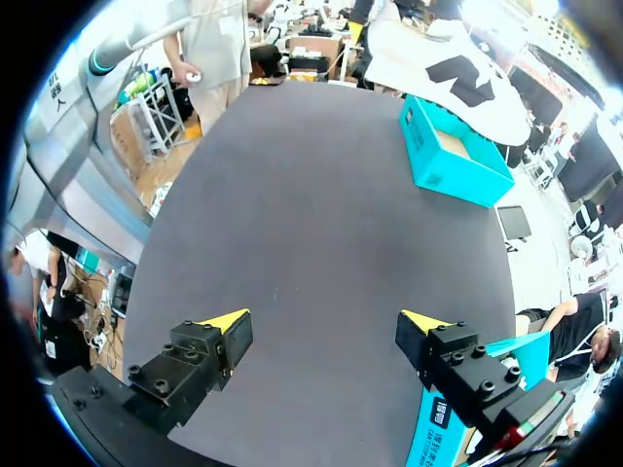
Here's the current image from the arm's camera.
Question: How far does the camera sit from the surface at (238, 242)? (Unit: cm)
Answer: ~38 cm

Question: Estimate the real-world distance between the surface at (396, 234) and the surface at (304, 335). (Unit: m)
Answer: ~0.27 m

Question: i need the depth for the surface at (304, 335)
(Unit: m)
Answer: ~0.32 m

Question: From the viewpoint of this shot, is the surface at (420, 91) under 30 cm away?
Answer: Yes

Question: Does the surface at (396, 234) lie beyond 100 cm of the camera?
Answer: No

